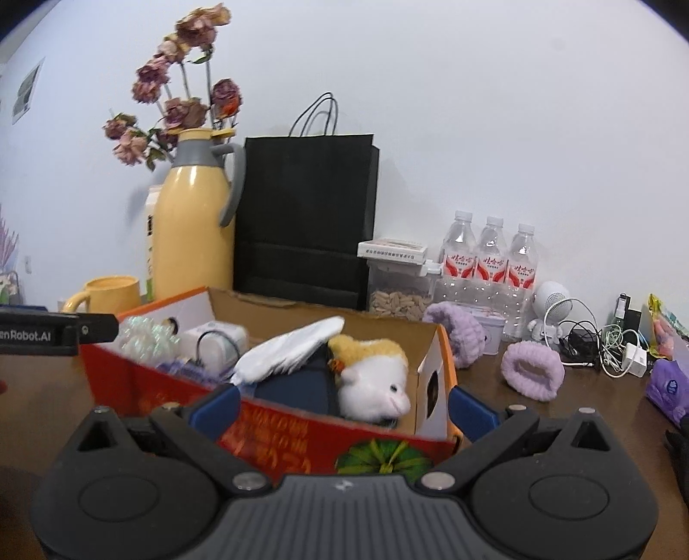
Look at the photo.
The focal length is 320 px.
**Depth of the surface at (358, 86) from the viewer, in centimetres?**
57.7 centimetres

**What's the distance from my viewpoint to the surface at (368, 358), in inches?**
11.0 inches

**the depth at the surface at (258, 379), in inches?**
9.2 inches

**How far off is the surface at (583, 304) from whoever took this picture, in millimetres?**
482 millimetres

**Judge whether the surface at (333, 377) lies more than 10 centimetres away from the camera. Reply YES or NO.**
YES

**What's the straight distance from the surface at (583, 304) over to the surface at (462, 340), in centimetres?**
31.4 centimetres

